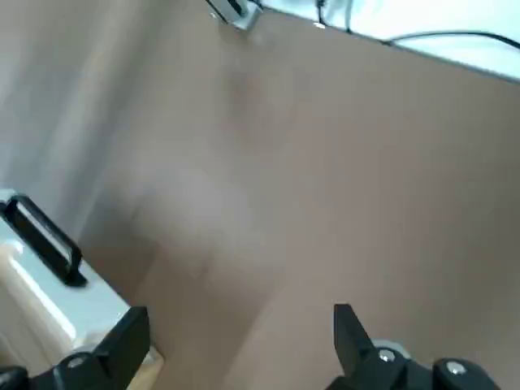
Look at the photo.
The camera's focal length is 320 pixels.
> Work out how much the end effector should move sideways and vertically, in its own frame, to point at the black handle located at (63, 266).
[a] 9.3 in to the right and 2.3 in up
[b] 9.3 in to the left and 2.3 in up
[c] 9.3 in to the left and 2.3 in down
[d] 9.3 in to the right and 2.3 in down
c
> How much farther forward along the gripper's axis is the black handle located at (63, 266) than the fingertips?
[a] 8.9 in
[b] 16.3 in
a
